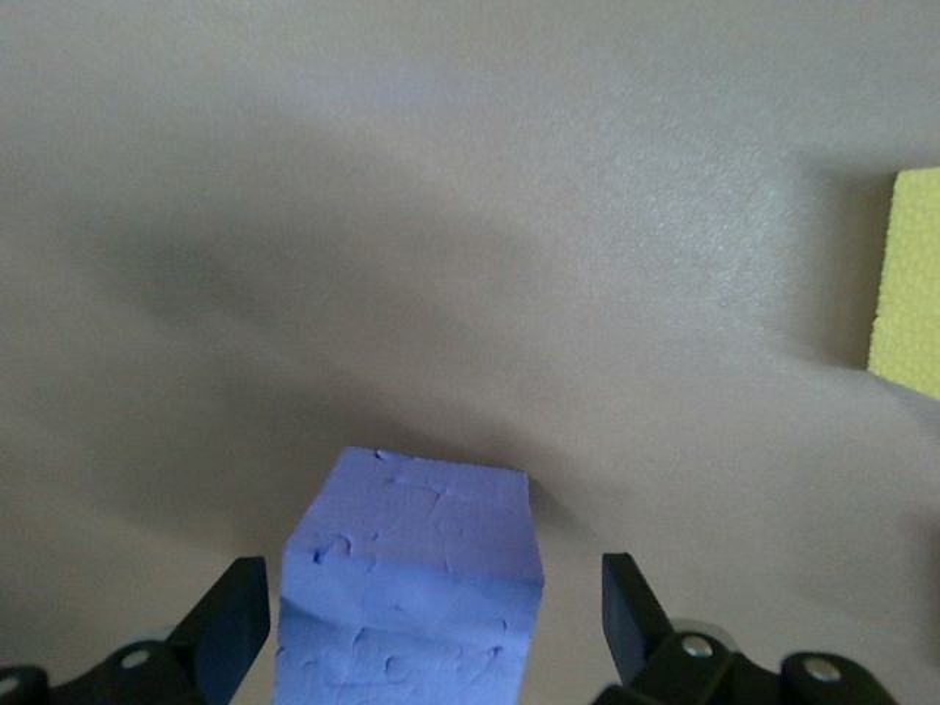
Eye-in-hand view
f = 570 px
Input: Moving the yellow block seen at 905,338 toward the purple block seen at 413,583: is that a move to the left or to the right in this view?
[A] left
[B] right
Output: A
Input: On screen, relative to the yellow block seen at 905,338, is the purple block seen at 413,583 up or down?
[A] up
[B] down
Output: B
